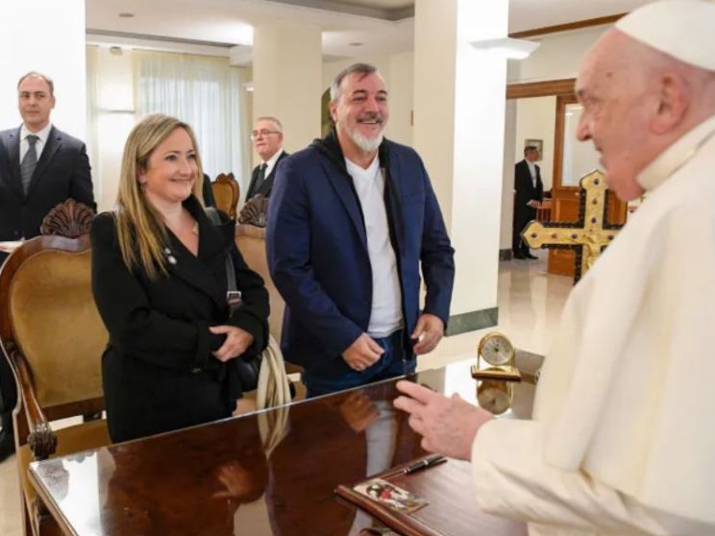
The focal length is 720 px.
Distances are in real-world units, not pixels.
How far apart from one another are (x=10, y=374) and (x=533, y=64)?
710 cm

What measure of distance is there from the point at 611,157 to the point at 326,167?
142 cm

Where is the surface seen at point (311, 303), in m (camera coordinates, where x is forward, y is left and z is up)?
(2.12, 0.13, -0.10)

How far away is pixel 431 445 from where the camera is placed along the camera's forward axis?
1.00 meters

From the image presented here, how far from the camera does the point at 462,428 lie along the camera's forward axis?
0.96m

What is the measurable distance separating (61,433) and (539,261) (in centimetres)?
888

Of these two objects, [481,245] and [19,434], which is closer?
[19,434]

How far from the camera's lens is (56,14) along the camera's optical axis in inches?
147

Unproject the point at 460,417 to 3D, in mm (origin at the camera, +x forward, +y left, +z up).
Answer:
(974, -141, -203)

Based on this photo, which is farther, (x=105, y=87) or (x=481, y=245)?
(x=105, y=87)

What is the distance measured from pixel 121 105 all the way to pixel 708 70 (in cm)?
1013

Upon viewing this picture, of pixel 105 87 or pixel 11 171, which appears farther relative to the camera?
pixel 105 87

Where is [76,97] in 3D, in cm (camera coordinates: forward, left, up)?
(384, 150, 91)

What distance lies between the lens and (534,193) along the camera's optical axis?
10515mm

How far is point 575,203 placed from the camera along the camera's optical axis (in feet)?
26.9

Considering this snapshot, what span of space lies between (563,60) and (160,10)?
176 inches

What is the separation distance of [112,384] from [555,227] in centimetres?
120

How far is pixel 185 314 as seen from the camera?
6.20ft

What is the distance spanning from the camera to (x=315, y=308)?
212 cm

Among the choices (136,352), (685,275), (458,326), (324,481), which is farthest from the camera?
(458,326)

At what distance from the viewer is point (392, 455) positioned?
1441 mm

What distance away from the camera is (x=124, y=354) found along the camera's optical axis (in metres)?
1.87

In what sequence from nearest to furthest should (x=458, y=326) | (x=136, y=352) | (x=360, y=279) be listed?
(x=136, y=352), (x=360, y=279), (x=458, y=326)
